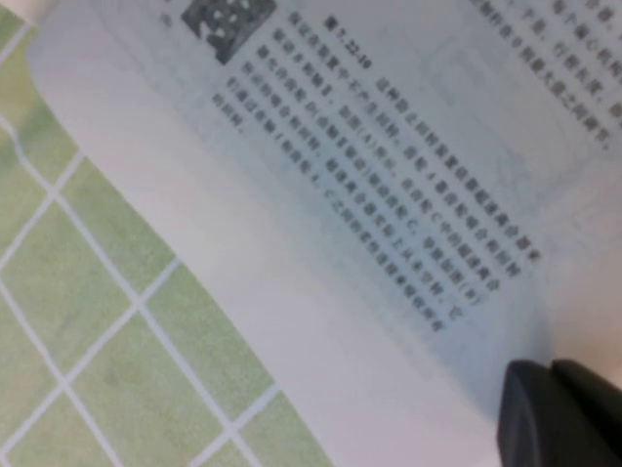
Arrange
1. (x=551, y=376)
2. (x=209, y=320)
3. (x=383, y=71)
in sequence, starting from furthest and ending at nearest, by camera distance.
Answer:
(x=209, y=320), (x=383, y=71), (x=551, y=376)

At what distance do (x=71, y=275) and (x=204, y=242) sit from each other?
0.07 metres

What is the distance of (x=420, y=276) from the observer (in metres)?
0.14

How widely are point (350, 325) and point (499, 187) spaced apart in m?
0.05

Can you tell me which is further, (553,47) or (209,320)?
(209,320)

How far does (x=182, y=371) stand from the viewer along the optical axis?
0.567 ft

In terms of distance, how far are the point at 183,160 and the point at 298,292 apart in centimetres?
4.3

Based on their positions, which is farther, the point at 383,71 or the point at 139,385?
the point at 139,385

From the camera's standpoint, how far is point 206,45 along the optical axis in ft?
0.47

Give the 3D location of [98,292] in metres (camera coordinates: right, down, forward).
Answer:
(-0.066, 0.018, 0.185)

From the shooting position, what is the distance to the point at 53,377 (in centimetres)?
19.2

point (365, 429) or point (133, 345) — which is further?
point (133, 345)

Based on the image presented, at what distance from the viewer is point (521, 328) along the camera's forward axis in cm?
13.0

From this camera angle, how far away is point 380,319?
0.14 metres

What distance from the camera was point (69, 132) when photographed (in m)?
0.15

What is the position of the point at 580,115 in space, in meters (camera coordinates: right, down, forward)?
(0.055, -0.024, 0.124)

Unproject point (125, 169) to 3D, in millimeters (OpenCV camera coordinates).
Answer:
(-47, -16, 151)

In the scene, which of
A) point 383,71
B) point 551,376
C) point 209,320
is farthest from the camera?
point 209,320

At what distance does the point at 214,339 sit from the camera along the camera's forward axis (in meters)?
0.17

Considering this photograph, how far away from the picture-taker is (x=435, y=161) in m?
0.13

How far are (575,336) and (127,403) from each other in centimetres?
12.8
